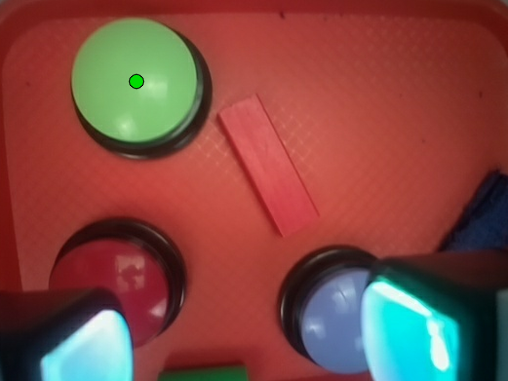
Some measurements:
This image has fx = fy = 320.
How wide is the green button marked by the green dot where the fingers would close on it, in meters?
Approximately 0.069 m.
